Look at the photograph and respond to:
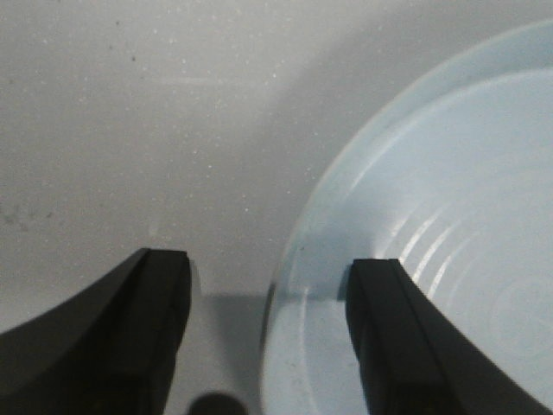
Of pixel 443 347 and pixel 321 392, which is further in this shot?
pixel 321 392

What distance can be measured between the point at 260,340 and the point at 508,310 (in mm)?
84

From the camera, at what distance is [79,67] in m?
0.115

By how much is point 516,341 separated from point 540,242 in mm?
35

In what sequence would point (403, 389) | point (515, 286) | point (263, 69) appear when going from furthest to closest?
point (515, 286), point (263, 69), point (403, 389)

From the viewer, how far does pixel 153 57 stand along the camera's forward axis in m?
0.117

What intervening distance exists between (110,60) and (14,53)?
0.024m

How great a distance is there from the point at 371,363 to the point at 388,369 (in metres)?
0.012

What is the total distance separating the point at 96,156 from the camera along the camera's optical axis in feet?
0.393

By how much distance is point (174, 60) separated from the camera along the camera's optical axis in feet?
0.388

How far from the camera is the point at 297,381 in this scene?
13.5 cm

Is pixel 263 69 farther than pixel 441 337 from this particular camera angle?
Yes

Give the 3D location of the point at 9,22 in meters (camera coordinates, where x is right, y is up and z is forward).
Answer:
(-0.070, 0.043, 0.111)

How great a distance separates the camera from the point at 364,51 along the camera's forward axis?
0.409 ft

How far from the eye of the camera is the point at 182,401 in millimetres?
134

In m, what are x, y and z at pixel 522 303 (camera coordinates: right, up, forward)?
(0.082, -0.038, 0.143)

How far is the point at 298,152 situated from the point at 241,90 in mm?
25

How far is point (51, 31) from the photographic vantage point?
0.371ft

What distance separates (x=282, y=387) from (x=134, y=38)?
4.43 inches

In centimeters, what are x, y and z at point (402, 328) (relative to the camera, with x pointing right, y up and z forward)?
(2.5, -2.8, 8.6)

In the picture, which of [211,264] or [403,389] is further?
[211,264]

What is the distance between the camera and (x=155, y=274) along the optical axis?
0.101 meters

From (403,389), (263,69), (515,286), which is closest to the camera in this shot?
(403,389)
